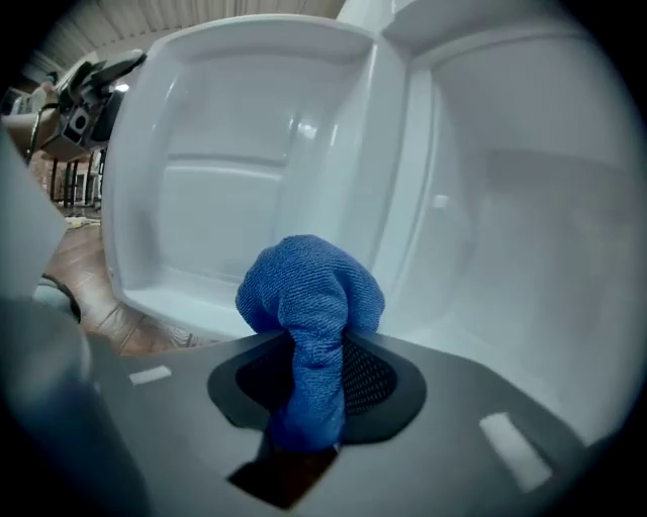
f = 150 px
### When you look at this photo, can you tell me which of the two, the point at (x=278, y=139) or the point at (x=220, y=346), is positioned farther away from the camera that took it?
the point at (x=278, y=139)

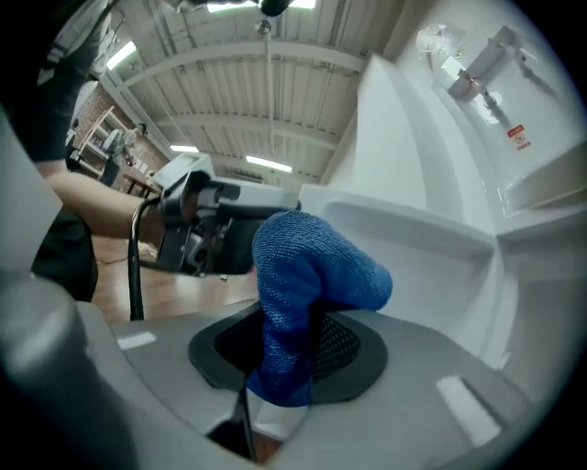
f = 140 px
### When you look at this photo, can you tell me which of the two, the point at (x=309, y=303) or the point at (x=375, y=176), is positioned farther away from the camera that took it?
the point at (x=375, y=176)

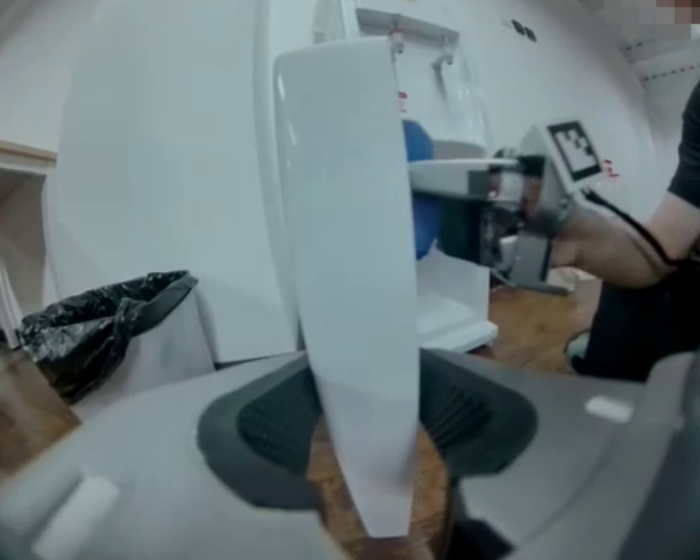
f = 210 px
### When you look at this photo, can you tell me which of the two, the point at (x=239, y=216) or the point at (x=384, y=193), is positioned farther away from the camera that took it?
the point at (x=239, y=216)

